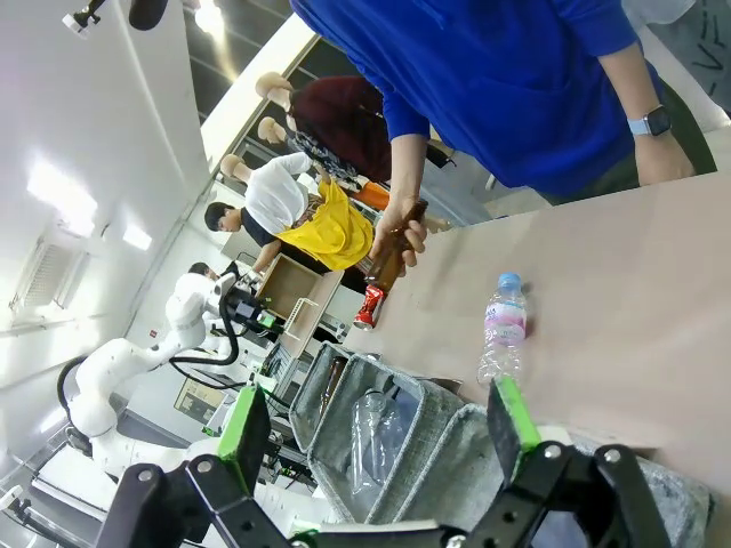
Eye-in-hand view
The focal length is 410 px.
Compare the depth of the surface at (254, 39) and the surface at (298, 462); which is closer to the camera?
The surface at (298, 462)
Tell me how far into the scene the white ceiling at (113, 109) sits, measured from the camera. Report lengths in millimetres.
2287 millimeters
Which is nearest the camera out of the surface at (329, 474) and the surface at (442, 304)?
The surface at (329, 474)
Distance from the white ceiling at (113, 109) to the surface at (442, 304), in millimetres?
2708 millimeters
